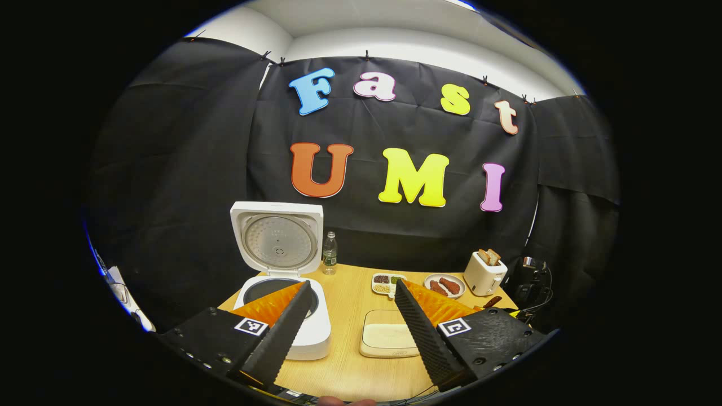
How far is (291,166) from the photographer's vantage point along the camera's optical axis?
2.947 feet

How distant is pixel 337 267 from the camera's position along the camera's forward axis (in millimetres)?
817

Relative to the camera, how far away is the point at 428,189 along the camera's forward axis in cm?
84.6

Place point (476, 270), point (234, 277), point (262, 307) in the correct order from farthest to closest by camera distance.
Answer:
point (234, 277)
point (476, 270)
point (262, 307)

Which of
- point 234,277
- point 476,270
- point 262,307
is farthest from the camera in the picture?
point 234,277

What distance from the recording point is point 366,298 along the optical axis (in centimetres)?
58.9

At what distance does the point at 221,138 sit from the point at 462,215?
1.316m

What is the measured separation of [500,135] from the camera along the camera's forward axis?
708 mm

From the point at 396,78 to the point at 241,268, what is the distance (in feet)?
5.040

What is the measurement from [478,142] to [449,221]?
0.512 metres

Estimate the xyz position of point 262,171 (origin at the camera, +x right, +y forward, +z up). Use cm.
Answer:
(-54.4, 88.6, 21.1)

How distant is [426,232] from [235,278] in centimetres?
111.4

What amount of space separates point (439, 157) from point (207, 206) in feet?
3.900

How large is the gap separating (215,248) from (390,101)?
1.268m

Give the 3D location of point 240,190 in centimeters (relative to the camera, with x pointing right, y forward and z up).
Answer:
(-64.9, 81.6, 8.6)

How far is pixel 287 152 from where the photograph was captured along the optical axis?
0.888m

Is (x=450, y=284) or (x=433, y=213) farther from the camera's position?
(x=433, y=213)

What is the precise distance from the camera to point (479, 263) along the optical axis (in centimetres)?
61.8

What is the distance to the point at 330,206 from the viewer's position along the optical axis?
2.981ft

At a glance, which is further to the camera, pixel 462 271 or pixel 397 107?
pixel 462 271

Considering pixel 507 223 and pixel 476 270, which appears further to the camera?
pixel 507 223

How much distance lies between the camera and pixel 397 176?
0.867 m

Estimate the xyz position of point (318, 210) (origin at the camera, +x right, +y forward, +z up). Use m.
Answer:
(-0.101, 0.437, -0.016)
